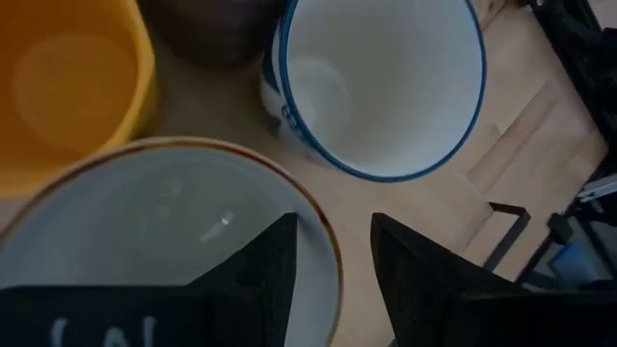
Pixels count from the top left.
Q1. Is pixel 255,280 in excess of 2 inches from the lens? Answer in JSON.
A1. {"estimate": true}

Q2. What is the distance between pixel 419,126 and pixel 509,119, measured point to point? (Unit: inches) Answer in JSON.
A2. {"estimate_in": 15.8}

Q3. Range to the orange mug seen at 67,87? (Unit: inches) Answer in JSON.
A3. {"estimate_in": 6.4}

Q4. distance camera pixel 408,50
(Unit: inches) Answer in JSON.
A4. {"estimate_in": 6.2}

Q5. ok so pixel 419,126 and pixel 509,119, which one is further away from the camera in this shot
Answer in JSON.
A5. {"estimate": "pixel 509,119"}

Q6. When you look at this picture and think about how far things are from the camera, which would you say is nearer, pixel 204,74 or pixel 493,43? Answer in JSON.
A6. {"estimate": "pixel 204,74"}

